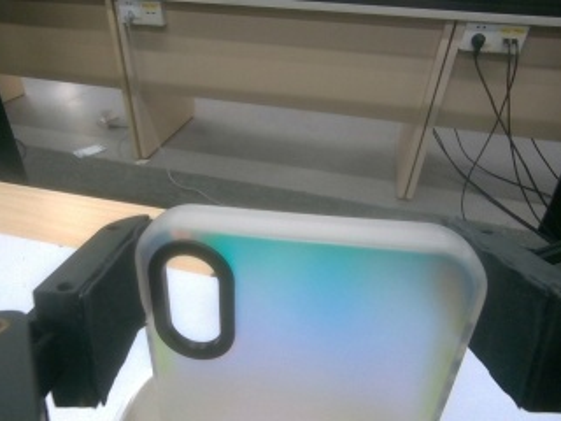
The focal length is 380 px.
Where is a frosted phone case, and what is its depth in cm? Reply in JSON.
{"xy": [351, 295], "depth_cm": 7.8}
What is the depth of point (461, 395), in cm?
23.3
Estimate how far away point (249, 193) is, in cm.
157.2
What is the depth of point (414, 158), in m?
1.510
